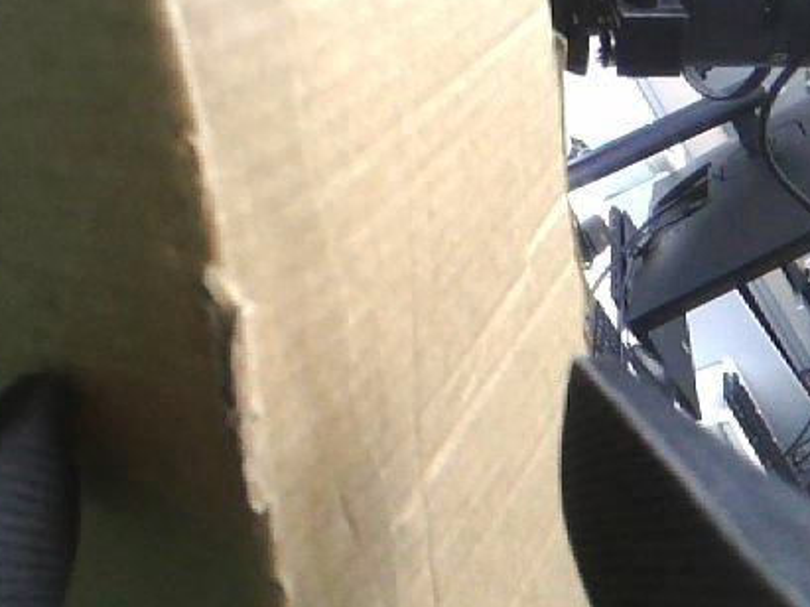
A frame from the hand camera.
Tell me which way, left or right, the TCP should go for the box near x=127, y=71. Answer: Left.
